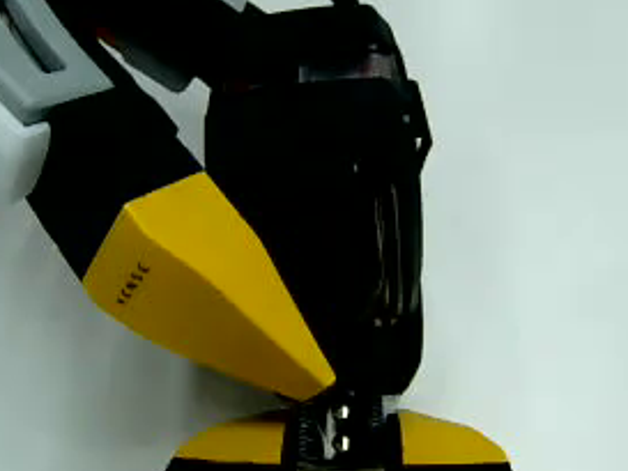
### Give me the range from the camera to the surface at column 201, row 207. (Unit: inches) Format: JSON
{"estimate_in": 3.4}

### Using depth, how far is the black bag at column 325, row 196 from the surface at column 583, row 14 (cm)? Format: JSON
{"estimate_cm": 23.1}

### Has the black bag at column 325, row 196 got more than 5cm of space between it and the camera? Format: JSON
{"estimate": true}

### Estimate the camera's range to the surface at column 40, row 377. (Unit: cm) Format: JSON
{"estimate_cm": 15.2}

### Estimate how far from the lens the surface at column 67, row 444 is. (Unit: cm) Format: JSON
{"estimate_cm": 13.8}

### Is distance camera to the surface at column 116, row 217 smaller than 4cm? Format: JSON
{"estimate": false}

